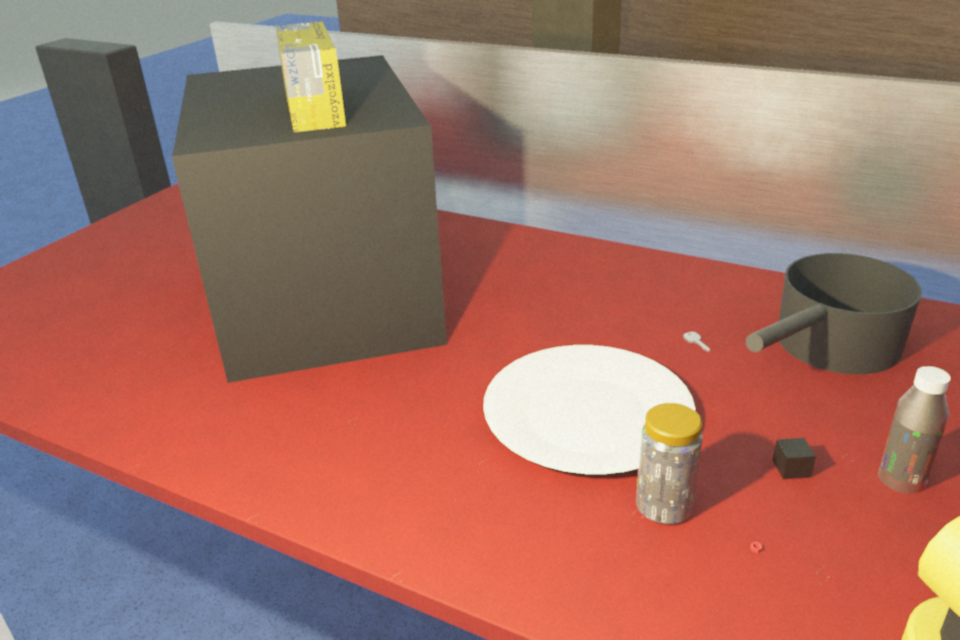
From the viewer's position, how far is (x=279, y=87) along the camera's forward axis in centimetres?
118.7

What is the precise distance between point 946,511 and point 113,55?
6.445 feet

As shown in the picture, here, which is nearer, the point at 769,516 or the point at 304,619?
the point at 769,516

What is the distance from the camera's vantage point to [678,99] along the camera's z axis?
4.494 ft

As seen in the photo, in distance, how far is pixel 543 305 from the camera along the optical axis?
49.77 inches

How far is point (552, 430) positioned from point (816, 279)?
0.484 metres

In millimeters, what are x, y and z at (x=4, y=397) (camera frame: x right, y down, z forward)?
(-646, 105, 1111)

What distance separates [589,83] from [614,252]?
0.987 feet

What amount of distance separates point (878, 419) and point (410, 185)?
0.648 m

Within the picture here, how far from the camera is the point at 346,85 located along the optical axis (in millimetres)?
1182

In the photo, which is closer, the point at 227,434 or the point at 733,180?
the point at 227,434

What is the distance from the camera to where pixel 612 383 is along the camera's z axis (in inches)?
42.40

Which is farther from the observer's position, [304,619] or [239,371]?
[304,619]

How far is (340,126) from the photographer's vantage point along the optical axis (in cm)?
101.8

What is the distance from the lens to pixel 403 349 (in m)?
1.164

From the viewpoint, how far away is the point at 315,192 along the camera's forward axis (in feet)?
3.331

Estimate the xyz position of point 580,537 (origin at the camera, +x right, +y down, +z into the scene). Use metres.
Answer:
(0.105, 0.227, 0.855)
